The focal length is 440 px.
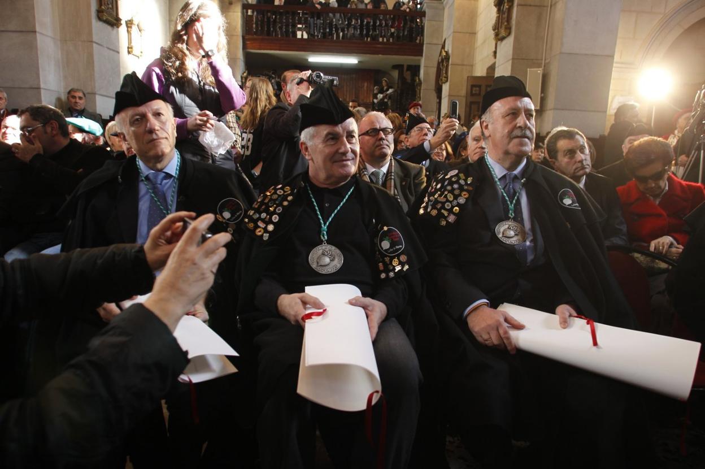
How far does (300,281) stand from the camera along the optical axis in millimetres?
2143

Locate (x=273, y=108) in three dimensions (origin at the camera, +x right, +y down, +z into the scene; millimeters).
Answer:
(-625, -1002, 3510)

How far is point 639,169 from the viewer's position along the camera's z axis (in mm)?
3297

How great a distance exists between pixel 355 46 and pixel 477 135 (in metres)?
13.0

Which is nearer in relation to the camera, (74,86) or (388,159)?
(388,159)

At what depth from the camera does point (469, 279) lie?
7.44ft

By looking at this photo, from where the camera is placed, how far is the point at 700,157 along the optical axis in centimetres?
450

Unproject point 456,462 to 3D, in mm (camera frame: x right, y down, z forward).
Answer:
(546, 1195, 2318)

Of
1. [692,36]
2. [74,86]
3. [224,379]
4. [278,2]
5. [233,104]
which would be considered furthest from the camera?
[278,2]

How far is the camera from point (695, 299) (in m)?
2.19

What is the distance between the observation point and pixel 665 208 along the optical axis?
332cm

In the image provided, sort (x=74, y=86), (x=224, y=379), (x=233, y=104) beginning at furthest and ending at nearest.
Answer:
(x=74, y=86), (x=233, y=104), (x=224, y=379)

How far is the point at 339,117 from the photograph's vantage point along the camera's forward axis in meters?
2.26

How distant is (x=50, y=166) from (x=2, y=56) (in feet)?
15.3

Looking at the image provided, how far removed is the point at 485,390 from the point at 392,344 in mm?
428

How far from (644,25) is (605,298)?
959 cm

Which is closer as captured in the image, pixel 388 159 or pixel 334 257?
pixel 334 257

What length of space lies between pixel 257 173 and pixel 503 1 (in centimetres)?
632

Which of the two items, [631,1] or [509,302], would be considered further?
[631,1]

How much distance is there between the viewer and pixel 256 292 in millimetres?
2096

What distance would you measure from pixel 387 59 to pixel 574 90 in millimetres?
11406

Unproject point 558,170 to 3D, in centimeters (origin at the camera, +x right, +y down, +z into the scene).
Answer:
(157, -48, 337)

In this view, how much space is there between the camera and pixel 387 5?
17500 mm
